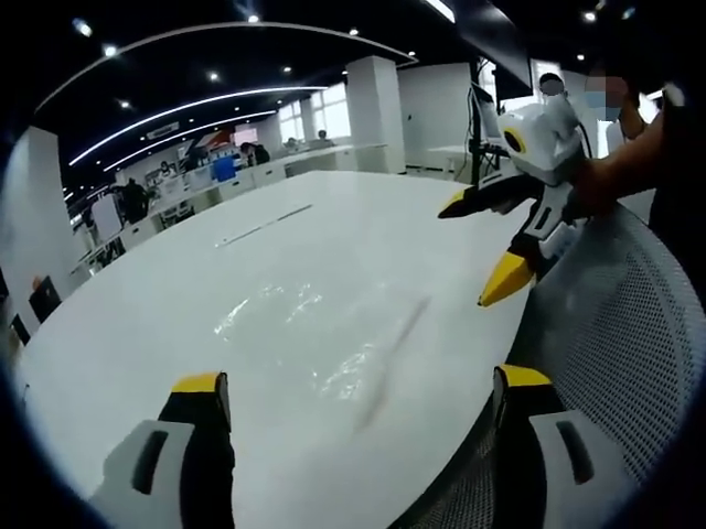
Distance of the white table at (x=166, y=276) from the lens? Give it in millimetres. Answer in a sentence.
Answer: In this image, the depth of the white table at (x=166, y=276) is roughly 423 millimetres.
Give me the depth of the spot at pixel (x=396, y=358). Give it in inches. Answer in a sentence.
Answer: The spot at pixel (x=396, y=358) has a depth from the camera of 8.5 inches.
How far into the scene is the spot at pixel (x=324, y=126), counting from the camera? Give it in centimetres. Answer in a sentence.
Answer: The camera sees the spot at pixel (x=324, y=126) at a depth of 540.4 centimetres.
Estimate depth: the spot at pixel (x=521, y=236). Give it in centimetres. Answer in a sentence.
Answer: Measured from the camera, the spot at pixel (x=521, y=236) is 14.5 centimetres away.
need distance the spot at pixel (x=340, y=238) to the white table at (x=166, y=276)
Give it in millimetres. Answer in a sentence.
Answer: Taking depth into account, the spot at pixel (x=340, y=238) and the white table at (x=166, y=276) are 440 millimetres apart.
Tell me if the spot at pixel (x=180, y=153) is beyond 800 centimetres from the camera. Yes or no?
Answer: no
